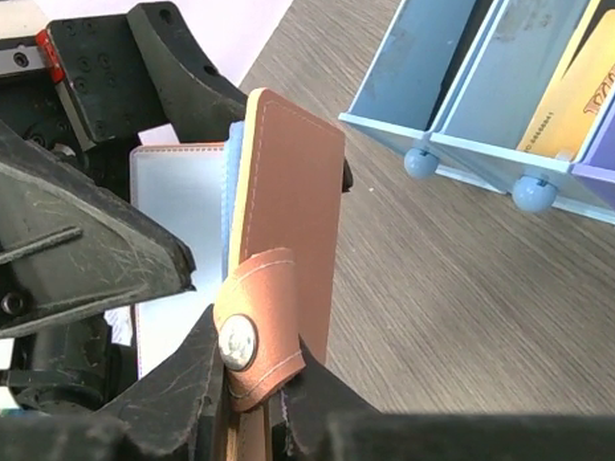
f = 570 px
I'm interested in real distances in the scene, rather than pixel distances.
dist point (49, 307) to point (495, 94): 232 mm
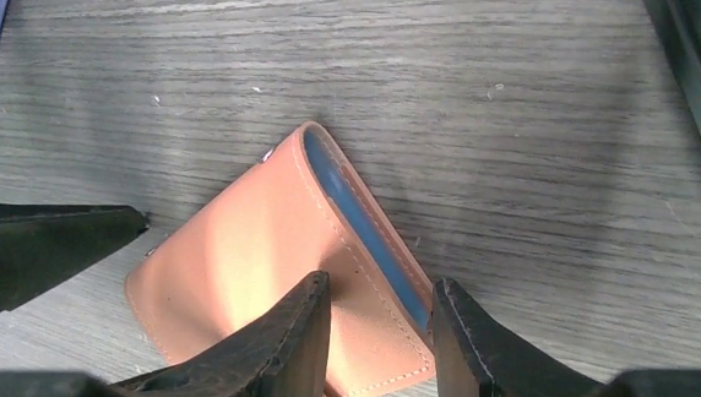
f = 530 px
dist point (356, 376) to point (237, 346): 72 mm
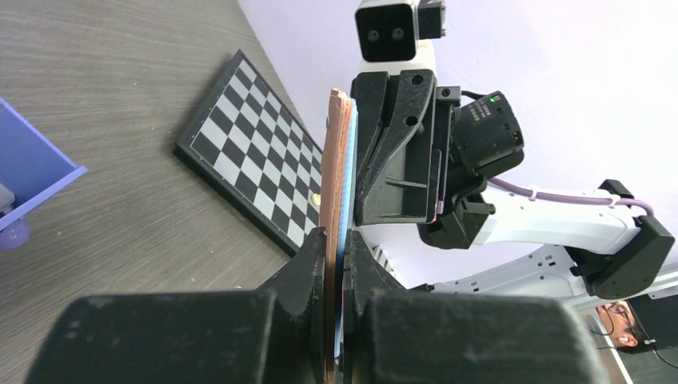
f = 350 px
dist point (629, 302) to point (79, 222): 1076 mm
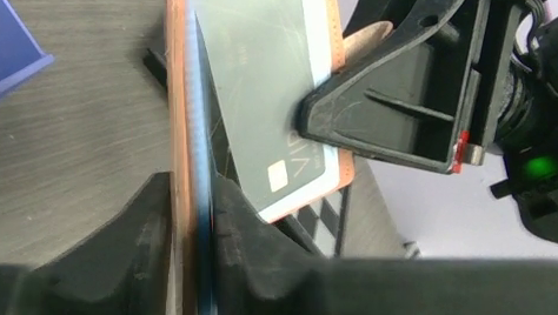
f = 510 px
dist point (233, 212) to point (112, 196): 269 mm
